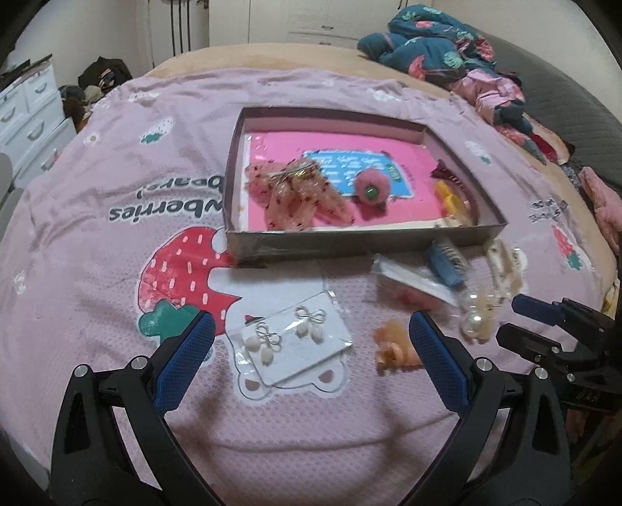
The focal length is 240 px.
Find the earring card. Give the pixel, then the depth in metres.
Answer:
(296, 343), 0.144 metres

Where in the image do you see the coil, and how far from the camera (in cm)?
[393,346], 14.2 cm

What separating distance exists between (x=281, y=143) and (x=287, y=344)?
25.0 centimetres

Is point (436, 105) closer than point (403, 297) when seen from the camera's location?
No

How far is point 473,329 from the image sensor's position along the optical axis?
6.39 inches

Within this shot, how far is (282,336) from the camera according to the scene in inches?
5.70

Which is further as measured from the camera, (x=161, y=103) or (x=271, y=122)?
(x=161, y=103)

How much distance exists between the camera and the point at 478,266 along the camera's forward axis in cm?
21.5

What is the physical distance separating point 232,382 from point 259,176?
0.17 metres

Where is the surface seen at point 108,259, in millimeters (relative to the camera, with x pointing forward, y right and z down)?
(161, -185, 11)

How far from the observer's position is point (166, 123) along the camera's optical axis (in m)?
0.29

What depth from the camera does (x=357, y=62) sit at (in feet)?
2.82

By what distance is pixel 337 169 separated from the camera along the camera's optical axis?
26.8 cm

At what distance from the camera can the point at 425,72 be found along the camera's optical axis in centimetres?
83.0

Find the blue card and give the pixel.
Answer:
(358,173)

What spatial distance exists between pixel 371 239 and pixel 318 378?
10.8cm

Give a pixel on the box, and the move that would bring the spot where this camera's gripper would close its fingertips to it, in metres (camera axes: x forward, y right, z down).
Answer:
[350,241], offset (0.048, 0.030, -0.039)

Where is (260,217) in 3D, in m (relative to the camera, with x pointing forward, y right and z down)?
(0.213, -0.046, -0.027)

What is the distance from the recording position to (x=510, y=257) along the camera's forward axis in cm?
18.9

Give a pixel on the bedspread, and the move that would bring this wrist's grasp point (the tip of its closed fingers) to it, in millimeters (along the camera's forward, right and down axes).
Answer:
(117,273), offset (25, -166, -13)

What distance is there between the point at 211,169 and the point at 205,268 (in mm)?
119

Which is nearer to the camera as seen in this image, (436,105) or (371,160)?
(371,160)
